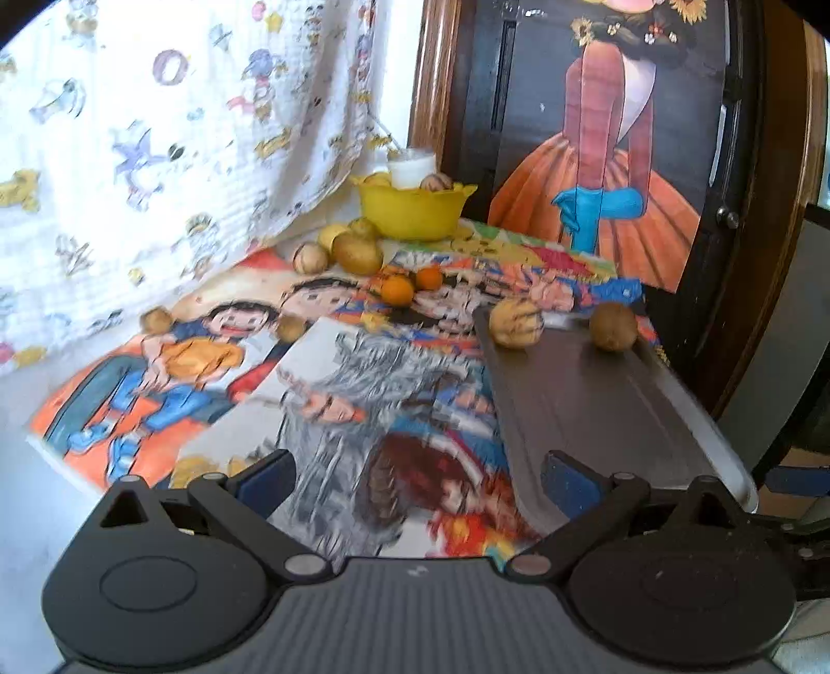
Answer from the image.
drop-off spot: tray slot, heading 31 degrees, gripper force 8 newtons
Width across the yellow purple-striped fruit located at (516, 324), please. [centimetres]
In reality, the yellow purple-striped fruit located at (516, 324) is 5.1 cm wide.
How far into the scene is the dark painted panel located at (597, 156), counting from the camera? [centimetres]
The dark painted panel located at (597, 156) sits 78.9 cm from the camera.
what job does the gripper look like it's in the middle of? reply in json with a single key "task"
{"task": "sorting or moving fruit between the table and the tray"}
So how far is the patterned cloth located at (156, 156) from the yellow bowl located at (413, 210)? [centimetres]
The vector from the patterned cloth located at (156, 156) to the yellow bowl located at (413, 210) has a length of 40.3 cm.
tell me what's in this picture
a gripper faces a table covered in colorful illustrated prints, with various fruits scattered around, a metal tray on the right and a yellow bowl at the back.
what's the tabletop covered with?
it's covered with colorful cartoon-style pictures.
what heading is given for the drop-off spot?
the heading is 31 degrees.
